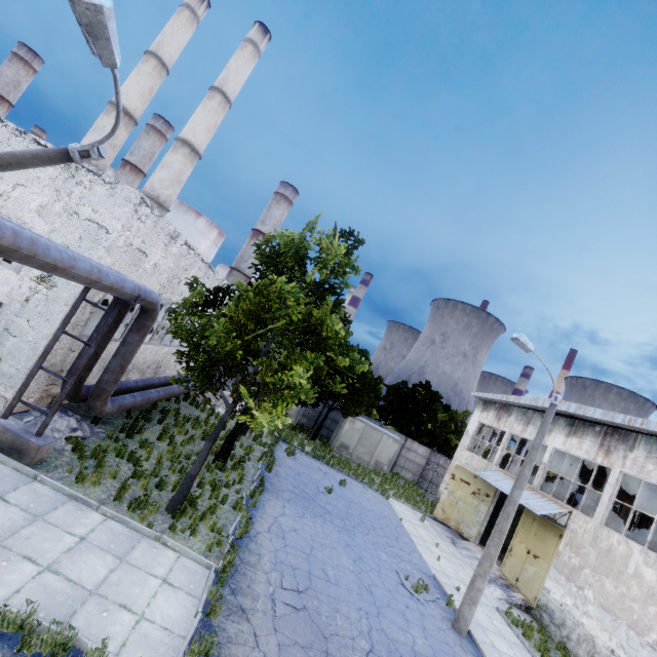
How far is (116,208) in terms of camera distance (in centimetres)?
1066

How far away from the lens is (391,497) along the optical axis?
23.3 meters

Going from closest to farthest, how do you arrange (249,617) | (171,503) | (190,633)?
(190,633) < (249,617) < (171,503)

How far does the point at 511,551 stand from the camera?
60.1ft

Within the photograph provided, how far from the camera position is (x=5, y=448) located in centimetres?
838

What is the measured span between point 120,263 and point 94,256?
1.04 meters

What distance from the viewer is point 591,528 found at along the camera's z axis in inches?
593

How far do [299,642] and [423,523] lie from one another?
16474 mm

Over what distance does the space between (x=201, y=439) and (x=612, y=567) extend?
1850 cm

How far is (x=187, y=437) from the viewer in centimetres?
1524

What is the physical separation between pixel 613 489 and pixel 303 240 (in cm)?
1786

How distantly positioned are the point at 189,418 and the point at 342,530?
921 centimetres

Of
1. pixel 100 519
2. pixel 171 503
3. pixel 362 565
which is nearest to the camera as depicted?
pixel 100 519

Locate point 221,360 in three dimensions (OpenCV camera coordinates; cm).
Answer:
(-304, 92, 930)

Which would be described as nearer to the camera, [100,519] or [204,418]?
[100,519]

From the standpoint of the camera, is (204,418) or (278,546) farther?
(204,418)

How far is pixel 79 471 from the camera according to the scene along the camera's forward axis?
8.80 metres

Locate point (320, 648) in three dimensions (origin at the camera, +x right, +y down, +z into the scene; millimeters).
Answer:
(-178, 7407, 7609)

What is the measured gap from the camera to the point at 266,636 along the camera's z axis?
7160 millimetres

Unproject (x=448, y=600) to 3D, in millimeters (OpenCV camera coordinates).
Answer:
(4539, 10306, 12469)

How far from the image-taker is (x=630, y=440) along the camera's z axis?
1538 centimetres

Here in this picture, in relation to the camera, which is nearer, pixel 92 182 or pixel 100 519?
pixel 100 519

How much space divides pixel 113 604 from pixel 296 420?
72.8 ft
